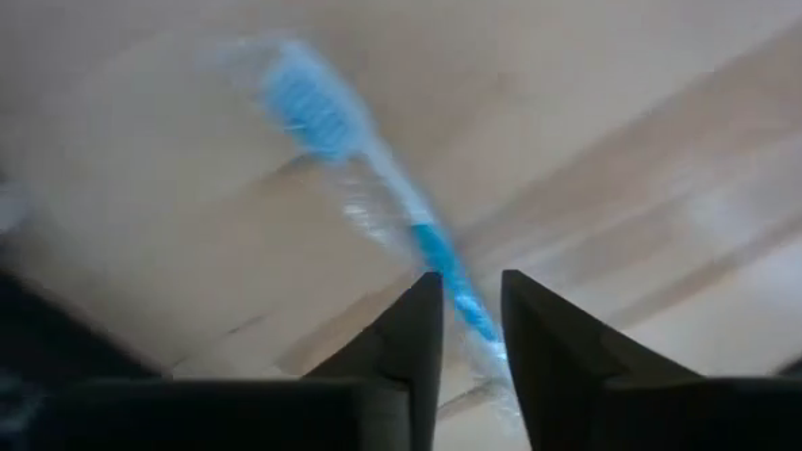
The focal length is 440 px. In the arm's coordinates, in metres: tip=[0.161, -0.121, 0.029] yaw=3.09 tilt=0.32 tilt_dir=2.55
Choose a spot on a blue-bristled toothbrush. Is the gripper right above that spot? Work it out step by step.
Blue-bristled toothbrush: pixel (317, 107)
Spot straight below the gripper: (429, 205)
Offset right in the picture ≈ -0.032 m
Offset up in the picture ≈ 0.037 m
Picture right, in the arm's axes = (cos(yaw), sin(yaw)) = (cos(3.09), sin(3.09)) = (-0.999, 0.052)
Picture up, in the arm's axes = (-sin(yaw), cos(yaw)) = (-0.052, -0.999)
Move = offset right × picture right + offset up × picture up = -0.032 × (-0.999, 0.052) + 0.037 × (-0.052, -0.999) = (0.030, -0.039) m
Target = tip + move = (0.161, -0.121) + (0.030, -0.039) = (0.191, -0.160) m
Distance to move = √(0.030² + (-0.039)²) = 0.049 m
Lined up (within 0.02 m)? 0.049 ≥ 0.02, so no
